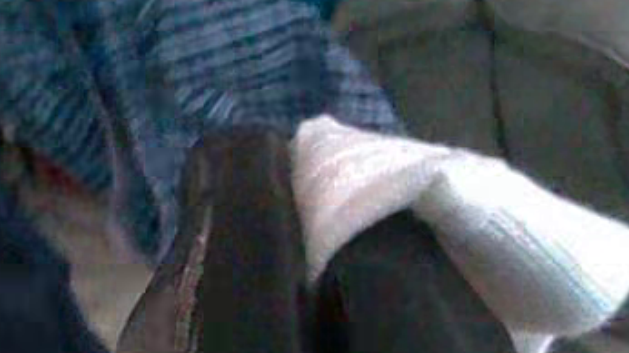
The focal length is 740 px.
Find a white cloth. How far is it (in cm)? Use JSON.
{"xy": [451, 217], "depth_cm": 6.8}
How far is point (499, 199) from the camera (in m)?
0.067
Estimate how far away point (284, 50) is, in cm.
57.6
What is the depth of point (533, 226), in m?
0.067
